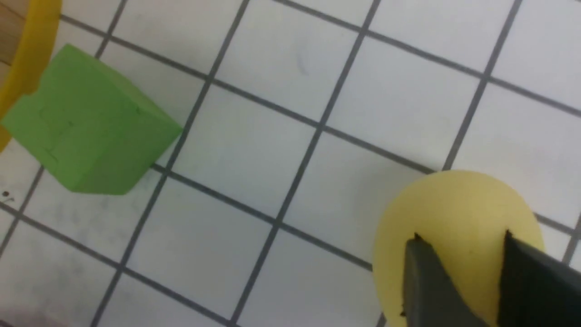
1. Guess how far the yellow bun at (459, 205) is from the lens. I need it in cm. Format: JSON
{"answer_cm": 11.8}
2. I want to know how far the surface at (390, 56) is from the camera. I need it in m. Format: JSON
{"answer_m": 0.163}
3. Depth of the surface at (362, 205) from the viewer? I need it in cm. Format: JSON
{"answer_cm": 15.7}
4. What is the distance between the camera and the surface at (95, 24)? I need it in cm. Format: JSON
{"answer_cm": 17.9}
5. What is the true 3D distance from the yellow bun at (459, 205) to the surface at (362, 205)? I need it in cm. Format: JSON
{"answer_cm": 4.5}
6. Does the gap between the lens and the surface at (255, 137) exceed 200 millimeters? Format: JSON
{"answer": false}
